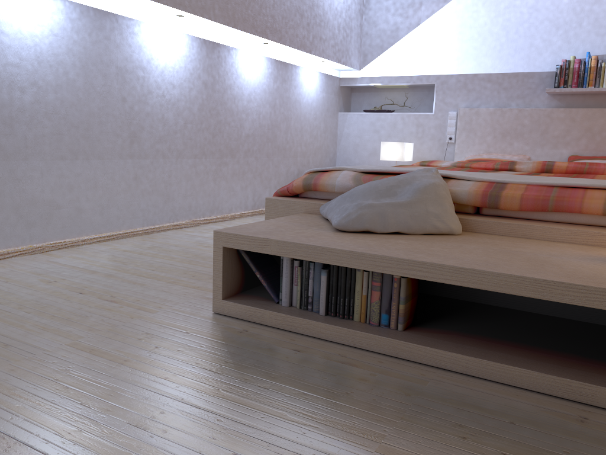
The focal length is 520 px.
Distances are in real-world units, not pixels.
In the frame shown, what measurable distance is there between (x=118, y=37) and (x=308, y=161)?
242cm

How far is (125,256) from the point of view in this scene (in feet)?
8.99

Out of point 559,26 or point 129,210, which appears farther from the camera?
point 559,26

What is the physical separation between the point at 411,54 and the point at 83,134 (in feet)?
11.1

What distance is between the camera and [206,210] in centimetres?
389

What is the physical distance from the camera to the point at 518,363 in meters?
1.42

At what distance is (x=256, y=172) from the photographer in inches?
173

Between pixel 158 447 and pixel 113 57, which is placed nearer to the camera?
pixel 158 447

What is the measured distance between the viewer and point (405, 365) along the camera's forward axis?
152 cm

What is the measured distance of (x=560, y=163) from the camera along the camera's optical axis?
3.59m

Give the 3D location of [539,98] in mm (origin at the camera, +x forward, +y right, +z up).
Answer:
(4594, 2069, 1132)

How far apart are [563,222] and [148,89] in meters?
2.48

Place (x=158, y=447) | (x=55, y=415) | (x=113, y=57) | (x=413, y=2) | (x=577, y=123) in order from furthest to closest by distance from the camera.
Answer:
(x=413, y=2) > (x=577, y=123) > (x=113, y=57) > (x=55, y=415) > (x=158, y=447)

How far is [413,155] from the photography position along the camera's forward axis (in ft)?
17.1

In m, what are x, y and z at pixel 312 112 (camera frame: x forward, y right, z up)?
(5.09, 0.09, 1.11)

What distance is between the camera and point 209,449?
107 centimetres

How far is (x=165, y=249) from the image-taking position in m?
2.95

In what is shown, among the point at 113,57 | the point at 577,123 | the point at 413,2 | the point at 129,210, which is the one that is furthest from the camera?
the point at 413,2

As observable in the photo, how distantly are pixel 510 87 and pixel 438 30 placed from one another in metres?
0.88

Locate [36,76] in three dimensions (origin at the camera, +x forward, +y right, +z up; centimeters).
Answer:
(264, -134, 76)

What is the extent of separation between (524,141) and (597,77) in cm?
73

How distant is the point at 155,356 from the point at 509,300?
1250 millimetres

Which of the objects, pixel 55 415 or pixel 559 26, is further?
pixel 559 26
